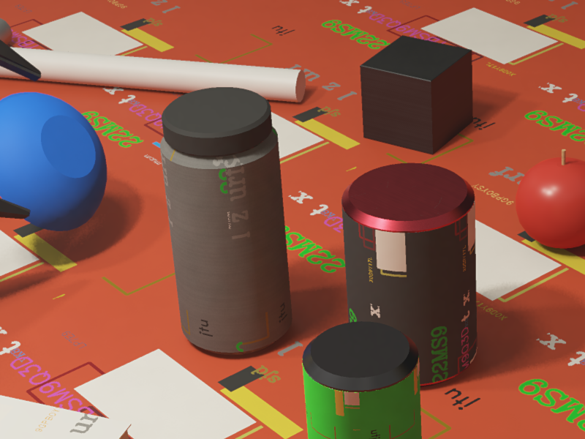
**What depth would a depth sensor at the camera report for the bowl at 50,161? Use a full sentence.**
The range from the camera to the bowl at 50,161 is 107.1 cm.

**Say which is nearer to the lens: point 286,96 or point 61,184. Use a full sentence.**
For point 286,96 versus point 61,184, closer to the camera is point 61,184.

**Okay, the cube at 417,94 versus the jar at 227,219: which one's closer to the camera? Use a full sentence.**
Out of the cube at 417,94 and the jar at 227,219, closest to the camera is the jar.

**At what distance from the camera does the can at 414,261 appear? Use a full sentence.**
The can at 414,261 appears at a camera distance of 92.4 cm.

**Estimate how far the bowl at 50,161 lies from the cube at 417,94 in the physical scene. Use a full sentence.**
Measured point to point, the cube at 417,94 and the bowl at 50,161 are 27.5 cm apart.

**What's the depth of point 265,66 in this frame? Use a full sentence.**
Relative to the camera, point 265,66 sits at a depth of 135.9 cm.

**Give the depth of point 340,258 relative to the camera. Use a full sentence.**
The depth of point 340,258 is 109.8 cm.

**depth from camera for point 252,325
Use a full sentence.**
Looking through the camera, point 252,325 is about 99.6 cm away.

